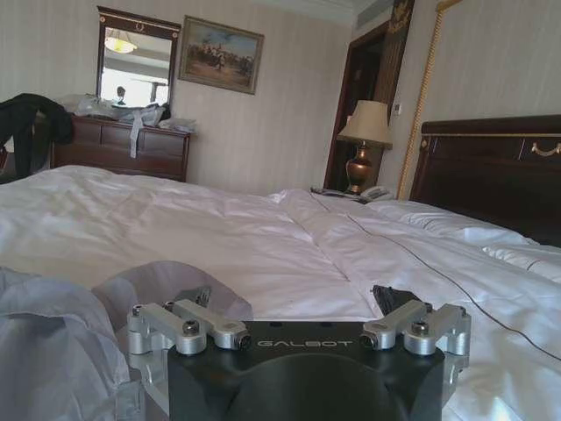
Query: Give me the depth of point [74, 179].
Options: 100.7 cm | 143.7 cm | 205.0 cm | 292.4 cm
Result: 143.7 cm
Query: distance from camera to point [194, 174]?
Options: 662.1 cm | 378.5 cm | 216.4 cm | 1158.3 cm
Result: 378.5 cm
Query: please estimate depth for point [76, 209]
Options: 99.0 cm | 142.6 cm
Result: 99.0 cm
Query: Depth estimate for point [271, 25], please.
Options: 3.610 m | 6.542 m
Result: 3.610 m
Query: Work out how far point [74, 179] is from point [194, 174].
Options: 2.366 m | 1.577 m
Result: 2.366 m
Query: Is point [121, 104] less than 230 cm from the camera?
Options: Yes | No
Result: No
